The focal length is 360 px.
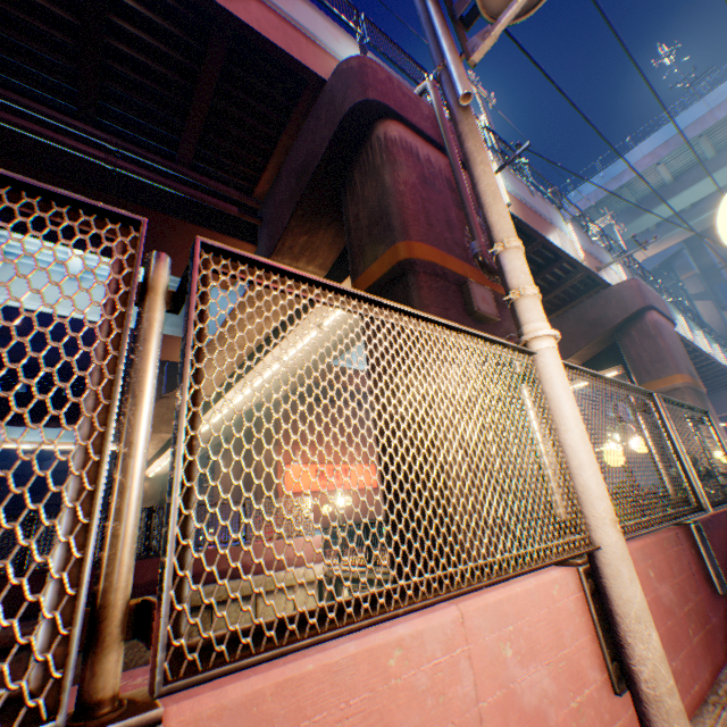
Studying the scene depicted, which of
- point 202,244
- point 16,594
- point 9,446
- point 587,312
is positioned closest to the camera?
point 202,244

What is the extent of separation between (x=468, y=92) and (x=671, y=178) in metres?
39.0

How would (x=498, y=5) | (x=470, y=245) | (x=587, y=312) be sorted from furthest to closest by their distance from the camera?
(x=587, y=312) → (x=470, y=245) → (x=498, y=5)

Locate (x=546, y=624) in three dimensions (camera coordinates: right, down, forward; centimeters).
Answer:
(90, 128, 179)

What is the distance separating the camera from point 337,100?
21.6 feet

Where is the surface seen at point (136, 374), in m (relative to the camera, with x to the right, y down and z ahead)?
(-0.68, 0.03, 1.09)

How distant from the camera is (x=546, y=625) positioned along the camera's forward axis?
179cm

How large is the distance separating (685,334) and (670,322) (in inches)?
358

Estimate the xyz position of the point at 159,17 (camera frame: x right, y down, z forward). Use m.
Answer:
(-3.52, -5.97, 6.27)

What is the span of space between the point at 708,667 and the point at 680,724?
62.3 inches

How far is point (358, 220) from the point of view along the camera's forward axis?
6391 millimetres

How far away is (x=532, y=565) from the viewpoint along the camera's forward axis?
5.24 ft

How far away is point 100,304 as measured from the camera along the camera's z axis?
955mm

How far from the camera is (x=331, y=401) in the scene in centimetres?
2655

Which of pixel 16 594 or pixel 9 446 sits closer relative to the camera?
pixel 16 594

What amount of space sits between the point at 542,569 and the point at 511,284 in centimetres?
183

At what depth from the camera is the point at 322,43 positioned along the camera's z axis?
762 cm

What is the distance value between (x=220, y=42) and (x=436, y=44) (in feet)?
15.7

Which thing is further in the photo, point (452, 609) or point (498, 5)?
point (498, 5)

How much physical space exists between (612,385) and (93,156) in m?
9.28

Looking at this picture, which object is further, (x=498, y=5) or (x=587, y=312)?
(x=587, y=312)

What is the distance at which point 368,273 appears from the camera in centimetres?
588

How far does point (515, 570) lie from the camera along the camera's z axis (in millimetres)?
1511
